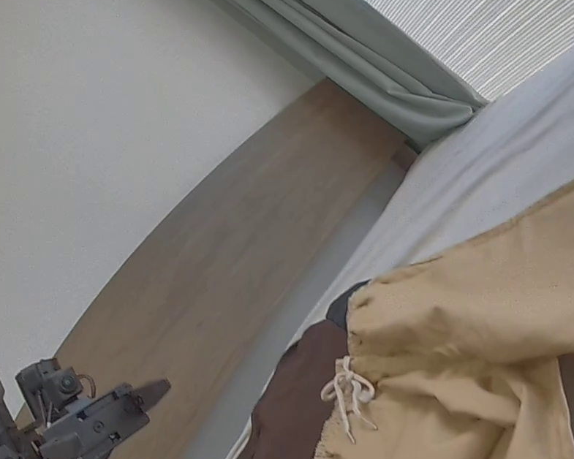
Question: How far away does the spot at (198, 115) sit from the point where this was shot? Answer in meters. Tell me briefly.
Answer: Its depth is about 1.304 meters.

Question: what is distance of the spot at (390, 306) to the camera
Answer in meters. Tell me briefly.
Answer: About 0.411 meters from the camera.

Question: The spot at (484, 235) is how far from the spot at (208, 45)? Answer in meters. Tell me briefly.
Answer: 1.325 meters

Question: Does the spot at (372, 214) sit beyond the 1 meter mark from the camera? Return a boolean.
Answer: true

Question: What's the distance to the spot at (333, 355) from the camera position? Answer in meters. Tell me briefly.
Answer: I'd say 0.529 meters.

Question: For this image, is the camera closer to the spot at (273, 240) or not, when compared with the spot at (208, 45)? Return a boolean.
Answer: true

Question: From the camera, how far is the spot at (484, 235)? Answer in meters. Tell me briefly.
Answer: Close to 0.422 meters.

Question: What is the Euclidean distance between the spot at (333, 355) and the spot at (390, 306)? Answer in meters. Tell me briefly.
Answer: Looks like 0.160 meters.

